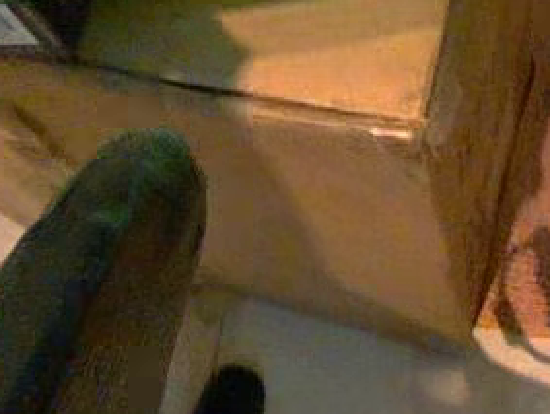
point <442, 16> distance from viewpoint (millimetres): 307
lens-to-point <0, 4> distance (millimetres): 307
viewer distance to point <364, 55> (millimetres): 308
nearer the camera, point <121, 259> or point <63, 57>: point <121, 259>
